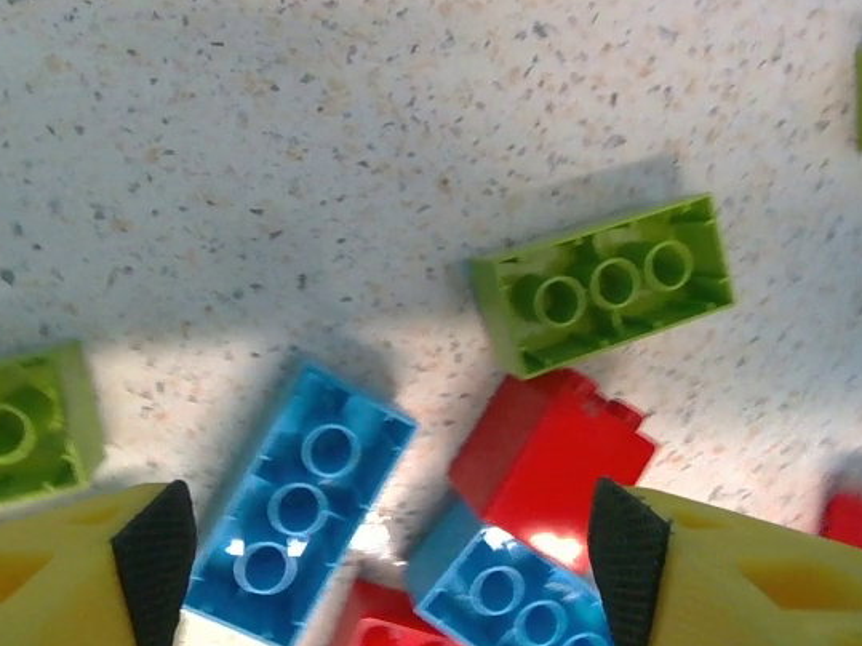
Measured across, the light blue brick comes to 3.2 centimetres.
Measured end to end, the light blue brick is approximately 6.3 centimetres.
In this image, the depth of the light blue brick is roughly 15.3 centimetres.
